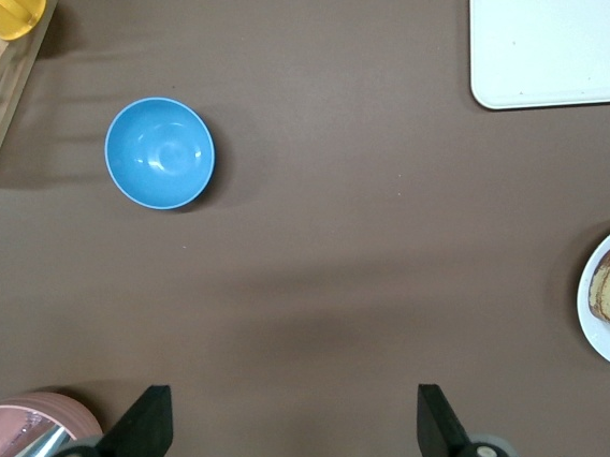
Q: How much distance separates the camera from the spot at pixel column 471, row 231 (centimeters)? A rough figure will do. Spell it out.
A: Fifty-six centimetres.
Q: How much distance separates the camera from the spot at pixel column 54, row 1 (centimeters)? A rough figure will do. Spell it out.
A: Fifty-four centimetres.
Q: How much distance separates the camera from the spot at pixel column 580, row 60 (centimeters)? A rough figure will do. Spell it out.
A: Fifty-two centimetres.
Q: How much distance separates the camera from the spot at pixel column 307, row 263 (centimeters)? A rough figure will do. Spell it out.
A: Fifty-eight centimetres.
